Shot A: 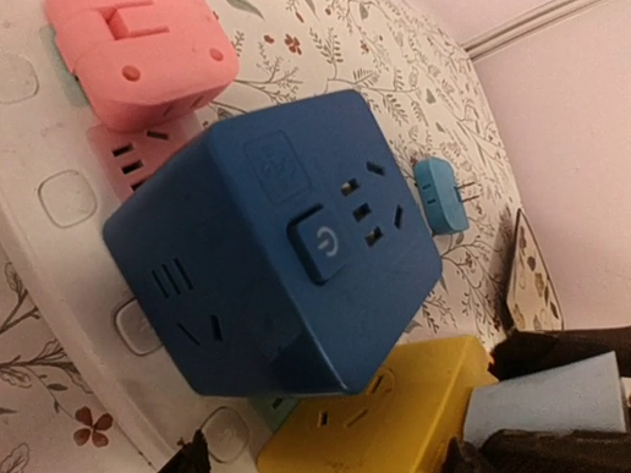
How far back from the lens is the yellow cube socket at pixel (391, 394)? ~11.4 cm.
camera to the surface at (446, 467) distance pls ~8.8 cm.
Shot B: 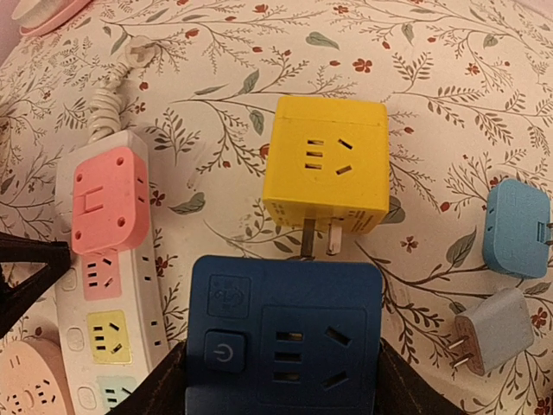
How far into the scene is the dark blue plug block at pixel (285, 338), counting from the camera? ~7.9 cm.
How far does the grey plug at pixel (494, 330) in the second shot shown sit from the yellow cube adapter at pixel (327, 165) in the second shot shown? ~13.6 cm.
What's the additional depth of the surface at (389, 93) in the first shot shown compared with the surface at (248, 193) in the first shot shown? ~27.5 cm.
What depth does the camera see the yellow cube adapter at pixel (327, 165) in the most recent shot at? ~13.3 cm.
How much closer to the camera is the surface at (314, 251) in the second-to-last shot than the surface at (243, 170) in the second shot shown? 12.4 cm.
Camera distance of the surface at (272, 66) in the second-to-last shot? ~23.6 cm.
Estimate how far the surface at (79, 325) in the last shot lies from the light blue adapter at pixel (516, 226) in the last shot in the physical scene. ~29.8 cm.
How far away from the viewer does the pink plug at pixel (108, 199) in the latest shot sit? ~15.7 cm.
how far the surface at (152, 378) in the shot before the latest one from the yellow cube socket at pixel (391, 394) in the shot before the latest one ~6.9 cm.
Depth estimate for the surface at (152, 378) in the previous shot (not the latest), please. ~10.8 cm.
